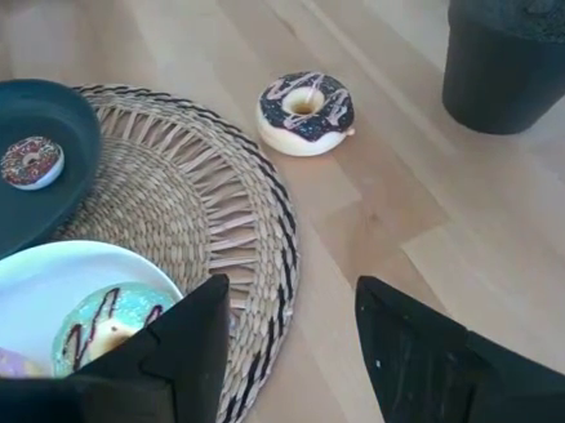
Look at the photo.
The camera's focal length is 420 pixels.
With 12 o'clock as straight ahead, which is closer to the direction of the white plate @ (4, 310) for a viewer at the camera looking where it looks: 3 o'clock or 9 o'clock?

9 o'clock

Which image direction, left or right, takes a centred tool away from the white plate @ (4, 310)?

right

